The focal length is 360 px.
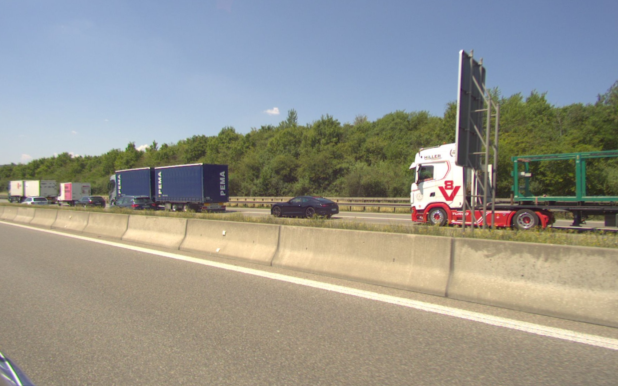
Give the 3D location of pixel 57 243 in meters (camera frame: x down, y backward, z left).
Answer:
(1.55, -11.24, 7.93)

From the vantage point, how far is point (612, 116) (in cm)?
3273

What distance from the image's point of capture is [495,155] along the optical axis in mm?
6830

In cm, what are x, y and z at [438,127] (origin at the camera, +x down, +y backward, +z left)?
(-762, -4350, -1533)

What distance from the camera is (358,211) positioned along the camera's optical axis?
30413 mm

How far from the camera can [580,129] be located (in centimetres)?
3011

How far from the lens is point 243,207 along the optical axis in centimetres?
3875

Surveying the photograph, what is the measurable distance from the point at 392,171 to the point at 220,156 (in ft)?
112

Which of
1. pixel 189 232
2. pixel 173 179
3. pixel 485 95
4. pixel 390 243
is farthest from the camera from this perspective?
pixel 173 179

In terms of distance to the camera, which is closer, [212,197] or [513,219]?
[513,219]

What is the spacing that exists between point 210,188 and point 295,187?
770 inches

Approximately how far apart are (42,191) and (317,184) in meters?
45.3

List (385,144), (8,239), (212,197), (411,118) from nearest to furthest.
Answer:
(8,239), (212,197), (385,144), (411,118)

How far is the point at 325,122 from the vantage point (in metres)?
51.7

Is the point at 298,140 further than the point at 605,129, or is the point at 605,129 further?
the point at 298,140

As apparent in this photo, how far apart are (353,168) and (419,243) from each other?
130 ft

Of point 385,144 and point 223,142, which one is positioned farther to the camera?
point 223,142

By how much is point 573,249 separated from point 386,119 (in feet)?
167

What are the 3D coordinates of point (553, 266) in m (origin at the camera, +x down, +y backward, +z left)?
(0.87, -4.49, -2.96)

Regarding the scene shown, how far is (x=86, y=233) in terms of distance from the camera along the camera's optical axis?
44.4 feet

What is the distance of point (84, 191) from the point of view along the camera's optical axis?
160ft

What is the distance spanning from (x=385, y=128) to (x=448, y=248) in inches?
1845

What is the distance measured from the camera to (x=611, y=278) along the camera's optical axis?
13.6ft
